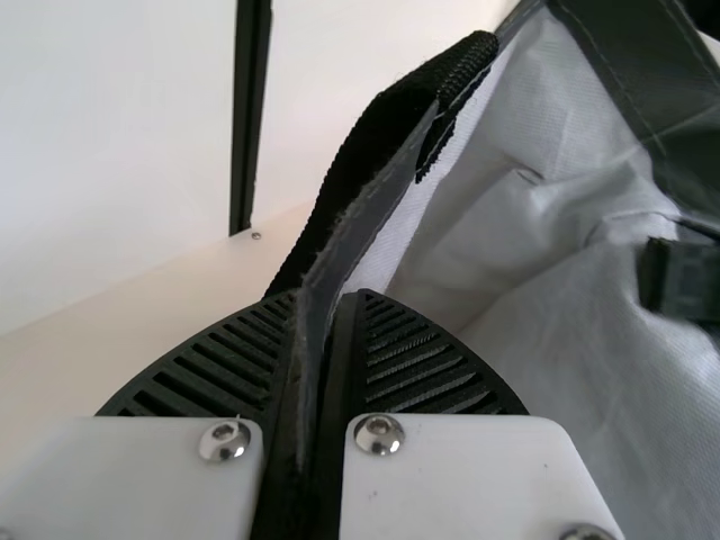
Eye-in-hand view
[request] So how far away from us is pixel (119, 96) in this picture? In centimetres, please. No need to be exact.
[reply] It's 40 centimetres away.
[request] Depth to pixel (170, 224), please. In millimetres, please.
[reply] I'd estimate 563 millimetres.
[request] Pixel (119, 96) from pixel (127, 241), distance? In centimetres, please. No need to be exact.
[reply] Somewhere around 19 centimetres.
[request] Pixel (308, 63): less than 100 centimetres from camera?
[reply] yes
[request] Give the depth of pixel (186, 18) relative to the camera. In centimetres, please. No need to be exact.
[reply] Close to 40 centimetres.
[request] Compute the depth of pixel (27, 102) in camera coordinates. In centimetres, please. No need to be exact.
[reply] 35 centimetres, roughly.
